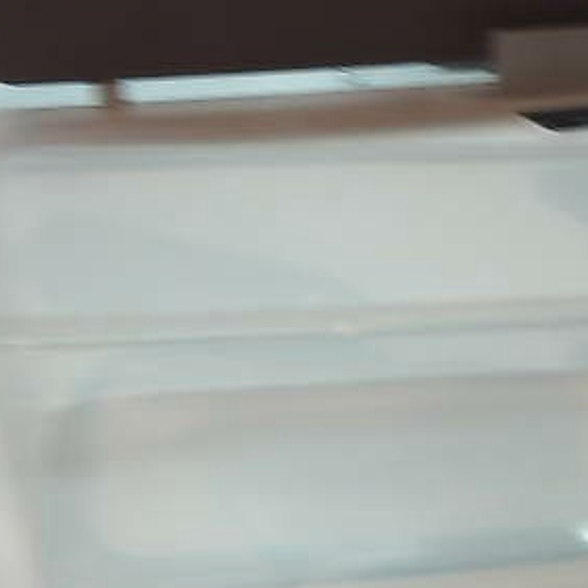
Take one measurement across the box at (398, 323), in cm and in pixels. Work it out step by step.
True size ≈ 16.6 cm
Endpoints: (397, 154), (400, 573)
Size in the image = √((400 - 397)² + (573 - 154)²) = 419 px
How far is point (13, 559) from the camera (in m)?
0.319
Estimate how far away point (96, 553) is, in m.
0.323
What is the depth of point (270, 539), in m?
0.335
